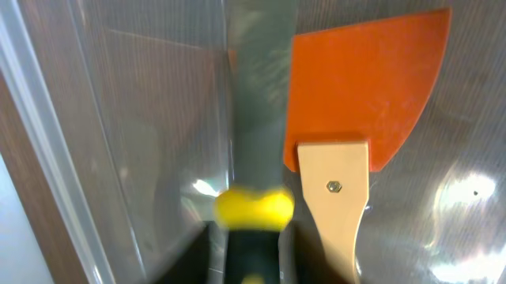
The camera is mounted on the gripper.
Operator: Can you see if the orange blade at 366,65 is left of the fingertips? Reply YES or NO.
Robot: NO.
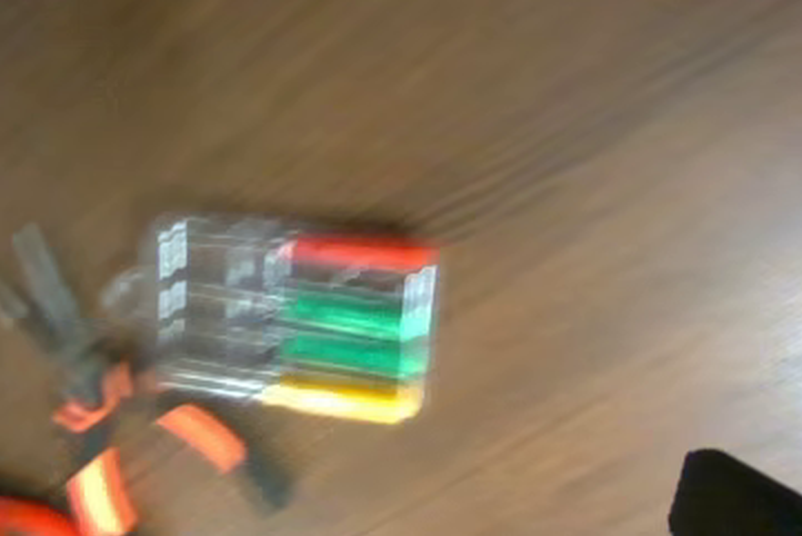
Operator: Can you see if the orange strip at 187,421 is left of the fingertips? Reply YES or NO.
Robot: YES.
